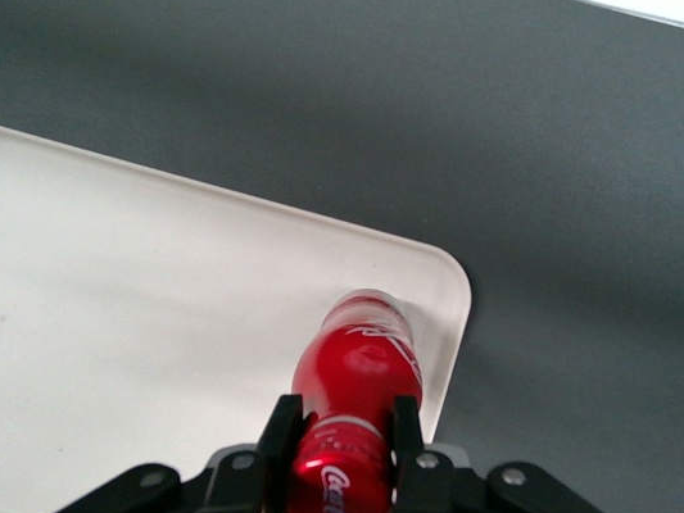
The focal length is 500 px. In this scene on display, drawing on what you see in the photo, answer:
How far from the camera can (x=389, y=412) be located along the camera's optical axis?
148 millimetres

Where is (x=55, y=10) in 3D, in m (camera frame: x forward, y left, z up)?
(0.355, 0.200, 0.173)

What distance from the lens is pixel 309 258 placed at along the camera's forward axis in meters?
0.336

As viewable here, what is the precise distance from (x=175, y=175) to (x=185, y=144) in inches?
0.88

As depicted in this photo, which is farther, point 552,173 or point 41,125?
point 41,125

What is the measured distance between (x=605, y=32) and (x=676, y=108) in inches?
2.72

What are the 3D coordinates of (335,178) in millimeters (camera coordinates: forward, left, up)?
(335, 4, 52)

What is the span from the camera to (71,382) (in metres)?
0.355

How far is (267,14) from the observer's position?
339 mm

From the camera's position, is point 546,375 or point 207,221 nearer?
point 546,375

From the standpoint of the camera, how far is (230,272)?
1.122 feet

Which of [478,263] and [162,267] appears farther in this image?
[162,267]

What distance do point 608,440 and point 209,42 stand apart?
380 millimetres

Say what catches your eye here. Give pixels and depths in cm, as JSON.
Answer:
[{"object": "bottle", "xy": [349, 440], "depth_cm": 12.1}]

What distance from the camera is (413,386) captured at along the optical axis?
0.173 metres

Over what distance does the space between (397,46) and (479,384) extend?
0.233 metres

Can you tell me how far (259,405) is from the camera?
1.115 feet

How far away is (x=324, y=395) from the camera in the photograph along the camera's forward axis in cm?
14.9
